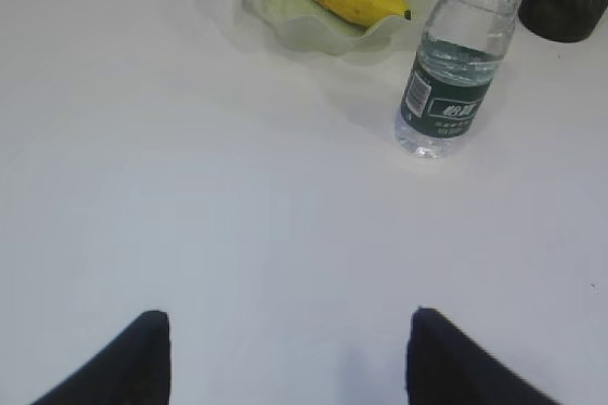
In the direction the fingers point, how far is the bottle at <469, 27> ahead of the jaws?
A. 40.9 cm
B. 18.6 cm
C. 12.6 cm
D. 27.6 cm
D. 27.6 cm
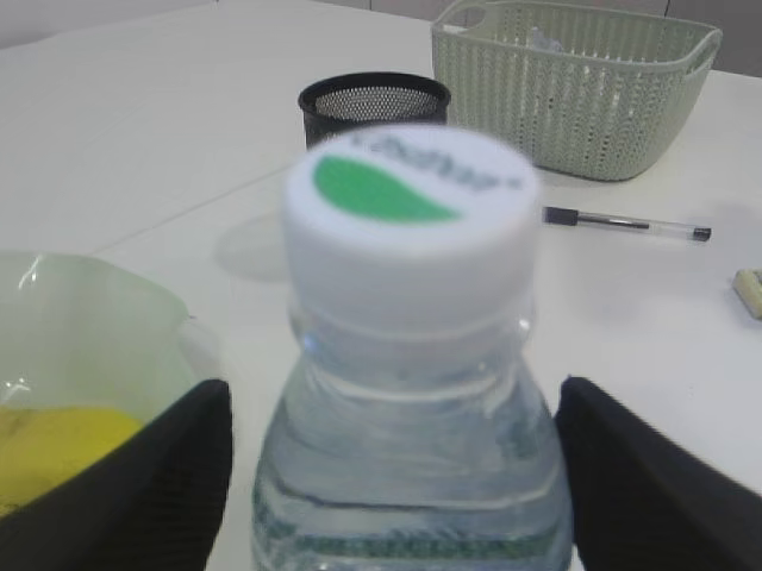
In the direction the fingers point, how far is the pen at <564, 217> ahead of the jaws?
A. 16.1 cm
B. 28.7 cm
B. 28.7 cm
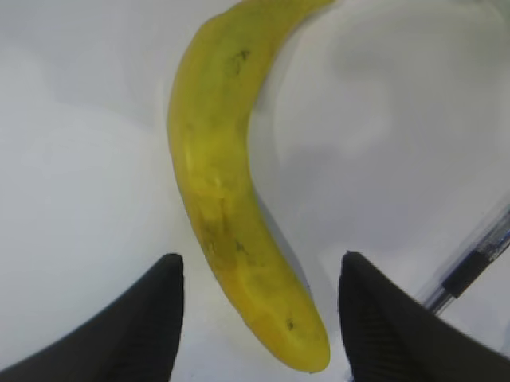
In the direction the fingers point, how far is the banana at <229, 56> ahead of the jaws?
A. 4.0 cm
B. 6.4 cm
B. 6.4 cm
